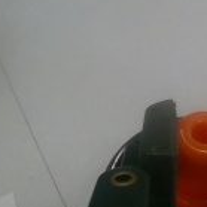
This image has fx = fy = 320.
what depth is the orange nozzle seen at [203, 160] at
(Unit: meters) 0.086 meters
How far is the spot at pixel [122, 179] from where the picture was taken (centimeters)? 7.4 centimeters
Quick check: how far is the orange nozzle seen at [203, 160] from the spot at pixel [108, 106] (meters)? 0.089 meters
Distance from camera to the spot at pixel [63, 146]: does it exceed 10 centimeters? yes
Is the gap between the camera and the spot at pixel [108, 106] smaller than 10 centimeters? no
